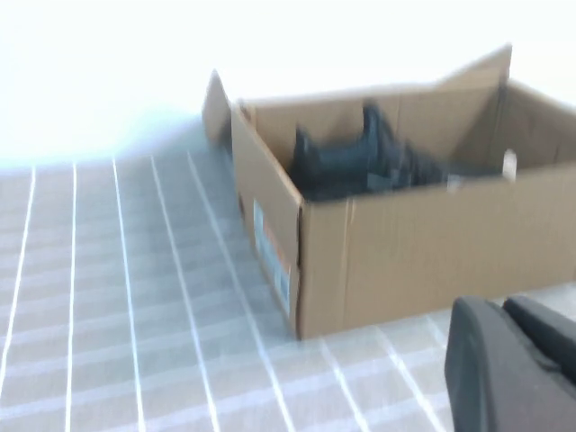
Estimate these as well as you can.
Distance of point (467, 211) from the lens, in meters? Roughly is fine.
Maybe 0.42 meters.
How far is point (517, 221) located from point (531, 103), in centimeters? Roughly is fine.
I get 21 centimeters.
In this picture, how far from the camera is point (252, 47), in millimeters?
718 millimeters or so.
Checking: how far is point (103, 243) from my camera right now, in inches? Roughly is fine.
22 inches or so.
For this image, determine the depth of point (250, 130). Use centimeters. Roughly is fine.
I'd estimate 48 centimeters.
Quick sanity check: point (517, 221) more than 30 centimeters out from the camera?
Yes
